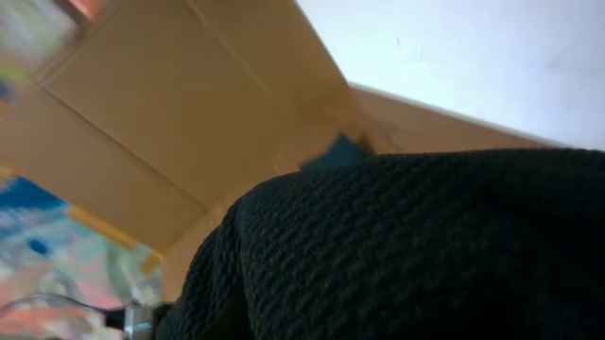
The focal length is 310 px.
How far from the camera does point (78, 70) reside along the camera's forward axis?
723 mm

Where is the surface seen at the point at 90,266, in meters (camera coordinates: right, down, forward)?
(-0.624, 0.293, 0.905)

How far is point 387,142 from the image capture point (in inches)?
26.54

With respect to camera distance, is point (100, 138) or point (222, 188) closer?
point (100, 138)

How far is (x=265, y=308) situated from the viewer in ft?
0.205

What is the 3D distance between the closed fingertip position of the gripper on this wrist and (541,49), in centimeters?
42.8

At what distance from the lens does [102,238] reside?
894mm

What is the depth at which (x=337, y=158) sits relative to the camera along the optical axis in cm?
66.9

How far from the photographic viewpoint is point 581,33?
31.3 centimetres

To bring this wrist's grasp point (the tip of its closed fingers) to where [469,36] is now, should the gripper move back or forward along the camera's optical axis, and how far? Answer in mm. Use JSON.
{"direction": "forward", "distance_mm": 339}

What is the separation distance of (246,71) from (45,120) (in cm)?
50.5

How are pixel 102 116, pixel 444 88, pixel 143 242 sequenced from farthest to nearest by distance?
pixel 143 242
pixel 102 116
pixel 444 88

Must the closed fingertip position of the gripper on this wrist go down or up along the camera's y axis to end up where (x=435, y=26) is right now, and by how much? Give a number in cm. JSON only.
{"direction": "up", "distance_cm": 25.5}

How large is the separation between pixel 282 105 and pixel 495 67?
591 mm

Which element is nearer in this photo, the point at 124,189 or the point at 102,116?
the point at 102,116

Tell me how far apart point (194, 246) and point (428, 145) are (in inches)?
26.90

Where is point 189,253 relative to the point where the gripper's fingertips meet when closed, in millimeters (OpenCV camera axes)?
(-315, 208, 779)

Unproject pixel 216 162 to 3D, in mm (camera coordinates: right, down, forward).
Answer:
(-251, -17, 920)

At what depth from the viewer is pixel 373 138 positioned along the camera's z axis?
70.9 cm

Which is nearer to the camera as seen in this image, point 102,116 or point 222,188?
point 102,116

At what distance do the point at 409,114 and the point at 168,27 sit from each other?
24.31 inches

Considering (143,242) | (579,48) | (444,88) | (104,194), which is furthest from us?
(143,242)

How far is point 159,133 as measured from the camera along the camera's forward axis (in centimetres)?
83.6

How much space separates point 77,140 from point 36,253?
352mm

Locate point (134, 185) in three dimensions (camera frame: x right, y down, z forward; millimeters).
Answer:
(-468, 48, 865)

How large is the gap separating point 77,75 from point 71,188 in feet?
0.984

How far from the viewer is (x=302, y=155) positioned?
0.850 m
